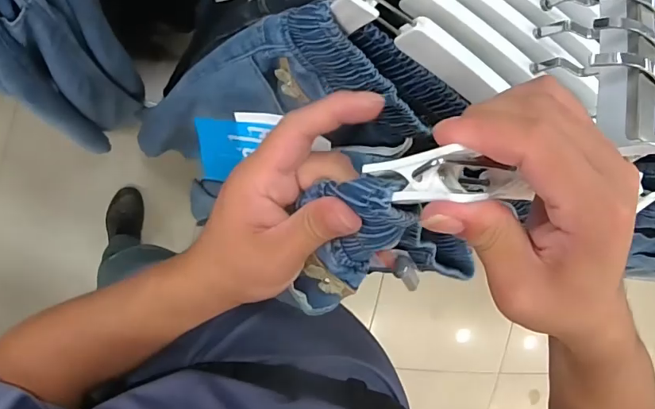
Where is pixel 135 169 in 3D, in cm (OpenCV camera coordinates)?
(-51.8, -8.9, 124.3)

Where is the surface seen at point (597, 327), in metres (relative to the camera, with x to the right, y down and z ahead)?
(0.121, 0.057, 0.190)

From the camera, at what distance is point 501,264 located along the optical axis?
185 mm

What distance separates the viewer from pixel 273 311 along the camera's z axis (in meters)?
0.411

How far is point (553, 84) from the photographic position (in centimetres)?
18.9

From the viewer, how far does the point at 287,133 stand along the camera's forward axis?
0.777 ft

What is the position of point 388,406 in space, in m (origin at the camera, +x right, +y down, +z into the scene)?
(0.052, 0.168, 0.378)

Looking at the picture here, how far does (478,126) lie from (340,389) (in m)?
0.255

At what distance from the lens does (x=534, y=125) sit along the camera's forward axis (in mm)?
163

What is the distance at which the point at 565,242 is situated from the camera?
0.558ft

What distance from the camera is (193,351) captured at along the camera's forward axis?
36.0cm

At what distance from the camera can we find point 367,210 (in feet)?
0.721

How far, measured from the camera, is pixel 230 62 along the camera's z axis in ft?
1.329
